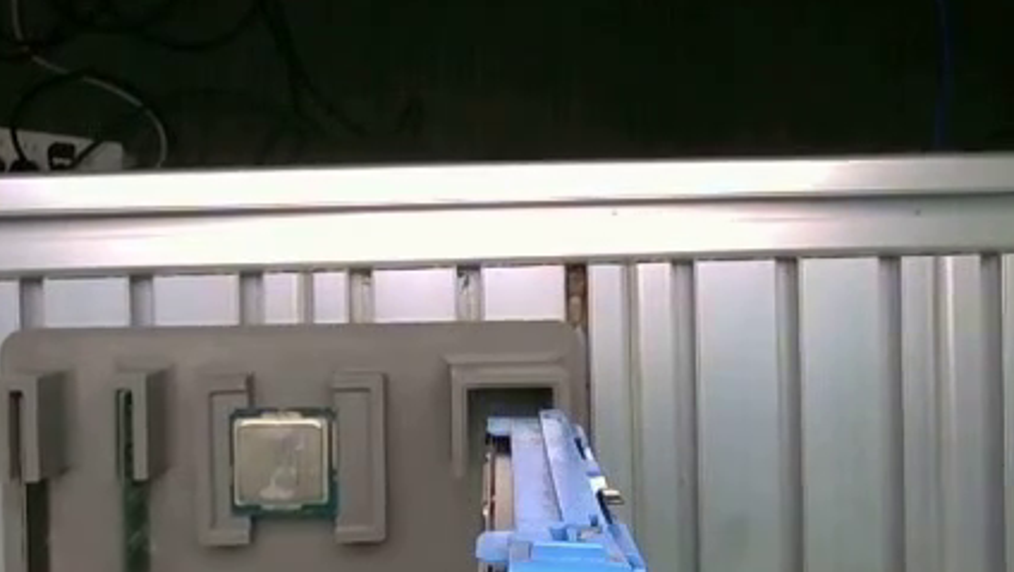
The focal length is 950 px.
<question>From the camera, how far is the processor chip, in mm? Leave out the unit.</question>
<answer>327</answer>
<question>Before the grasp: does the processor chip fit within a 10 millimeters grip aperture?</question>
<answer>Nope.</answer>
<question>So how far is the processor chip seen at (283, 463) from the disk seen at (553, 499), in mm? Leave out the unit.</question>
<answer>180</answer>
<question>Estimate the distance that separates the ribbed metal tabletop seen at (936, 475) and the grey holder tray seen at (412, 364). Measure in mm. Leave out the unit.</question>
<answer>205</answer>
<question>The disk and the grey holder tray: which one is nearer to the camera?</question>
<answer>disk</answer>
